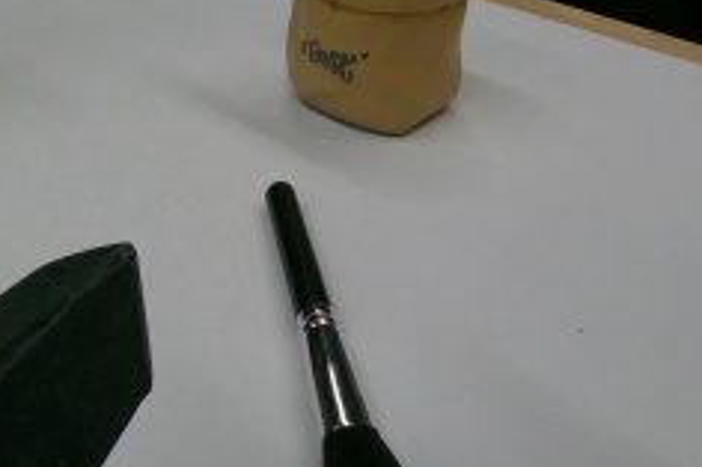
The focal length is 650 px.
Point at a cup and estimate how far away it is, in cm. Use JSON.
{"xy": [379, 25], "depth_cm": 26.8}
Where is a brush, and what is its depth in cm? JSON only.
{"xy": [316, 343], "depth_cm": 18.6}
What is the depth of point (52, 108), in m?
0.301
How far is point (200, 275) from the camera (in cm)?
21.9
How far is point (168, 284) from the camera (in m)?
0.215
